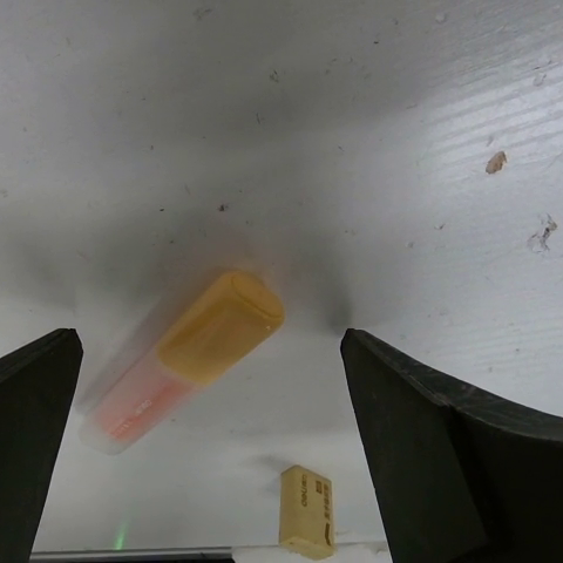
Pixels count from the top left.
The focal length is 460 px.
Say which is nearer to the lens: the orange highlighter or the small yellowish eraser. the orange highlighter
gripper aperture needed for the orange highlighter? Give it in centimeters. 2.2 cm
